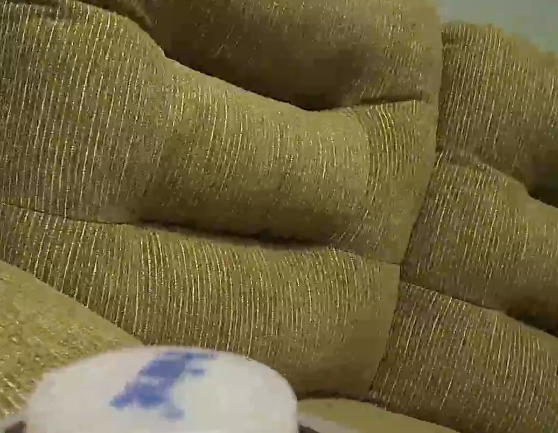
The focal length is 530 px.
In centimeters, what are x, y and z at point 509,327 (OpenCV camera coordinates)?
(36.9, 17.1, 85.8)

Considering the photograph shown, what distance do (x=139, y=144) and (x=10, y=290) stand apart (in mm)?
235

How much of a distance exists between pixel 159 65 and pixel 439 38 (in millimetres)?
540

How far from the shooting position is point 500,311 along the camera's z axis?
86.5cm

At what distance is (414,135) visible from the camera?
0.834 m

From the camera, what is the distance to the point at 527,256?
0.853 m

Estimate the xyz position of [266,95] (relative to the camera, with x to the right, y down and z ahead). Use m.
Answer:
(-0.012, -0.168, 0.740)

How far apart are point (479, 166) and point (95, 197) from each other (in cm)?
62.4

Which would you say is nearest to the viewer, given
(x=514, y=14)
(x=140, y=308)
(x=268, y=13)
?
(x=140, y=308)

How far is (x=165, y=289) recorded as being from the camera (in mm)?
585

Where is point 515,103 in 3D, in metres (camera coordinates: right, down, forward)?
(0.384, -0.183, 0.888)

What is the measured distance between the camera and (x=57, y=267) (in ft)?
1.658

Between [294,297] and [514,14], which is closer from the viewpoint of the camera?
[294,297]

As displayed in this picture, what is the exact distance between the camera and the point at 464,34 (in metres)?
0.944

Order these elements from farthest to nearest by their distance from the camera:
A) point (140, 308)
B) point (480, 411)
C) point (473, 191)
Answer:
point (473, 191)
point (480, 411)
point (140, 308)

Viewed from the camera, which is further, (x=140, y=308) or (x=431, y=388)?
(x=431, y=388)

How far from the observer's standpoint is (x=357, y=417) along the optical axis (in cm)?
73.7

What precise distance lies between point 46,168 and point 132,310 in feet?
0.589

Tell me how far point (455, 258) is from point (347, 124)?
0.273 metres

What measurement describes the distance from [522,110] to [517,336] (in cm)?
35.8

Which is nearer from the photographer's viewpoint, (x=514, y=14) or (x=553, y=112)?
(x=553, y=112)

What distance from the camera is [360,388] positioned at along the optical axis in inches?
32.81

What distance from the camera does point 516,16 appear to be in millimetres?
1461
